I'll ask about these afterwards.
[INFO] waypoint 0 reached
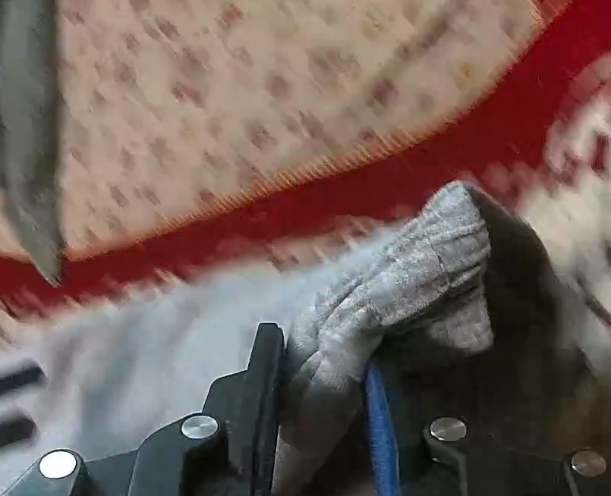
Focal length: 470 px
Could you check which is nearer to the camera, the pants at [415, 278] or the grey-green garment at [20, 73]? The pants.
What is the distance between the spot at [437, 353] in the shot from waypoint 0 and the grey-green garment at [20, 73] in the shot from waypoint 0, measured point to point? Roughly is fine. 75 centimetres.
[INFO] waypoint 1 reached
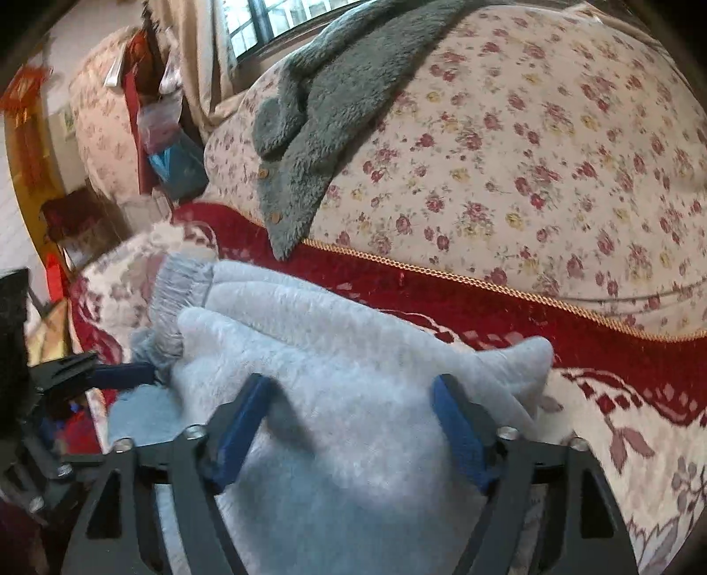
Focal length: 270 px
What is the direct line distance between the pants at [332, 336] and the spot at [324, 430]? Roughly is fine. 5 centimetres.
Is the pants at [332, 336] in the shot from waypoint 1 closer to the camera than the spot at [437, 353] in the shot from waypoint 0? No.
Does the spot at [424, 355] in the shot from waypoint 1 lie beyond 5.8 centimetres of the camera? Yes.
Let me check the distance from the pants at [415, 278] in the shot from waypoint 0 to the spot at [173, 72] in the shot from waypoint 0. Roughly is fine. 51 centimetres.
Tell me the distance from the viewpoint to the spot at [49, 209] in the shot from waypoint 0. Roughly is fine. 70 centimetres.
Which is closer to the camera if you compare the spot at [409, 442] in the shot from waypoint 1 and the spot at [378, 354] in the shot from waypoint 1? The spot at [409, 442] in the shot from waypoint 1.
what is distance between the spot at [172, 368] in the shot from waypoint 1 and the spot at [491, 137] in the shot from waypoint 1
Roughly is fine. 46 centimetres.
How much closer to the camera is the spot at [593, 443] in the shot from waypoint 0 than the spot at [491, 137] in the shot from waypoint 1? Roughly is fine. 11 centimetres.
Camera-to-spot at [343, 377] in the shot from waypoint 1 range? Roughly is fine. 12 centimetres.
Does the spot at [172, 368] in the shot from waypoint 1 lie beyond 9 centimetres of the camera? Yes.
